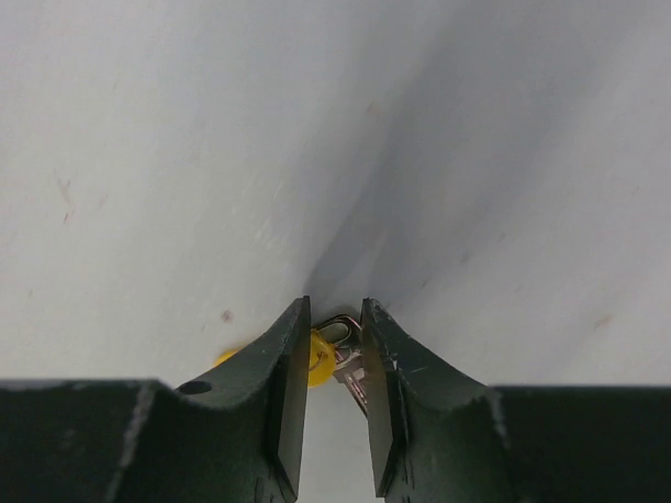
Judging by eye, the yellow-headed key @ <321, 358> is 14.7 centimeters from the camera.
The estimated depth of the spot at <420, 187> from the camera is 13.6 centimeters.
Relative to the camera, the spot at <572, 341> sits at a depth of 14.6 centimeters.
The photo places the spot at <595, 201> at a depth of 13.3 centimeters.
The spot at <454, 200> sits 13.6 centimeters from the camera.
The spot at <595, 201> lies at a distance from the yellow-headed key @ <321, 358> of about 10.2 centimeters.
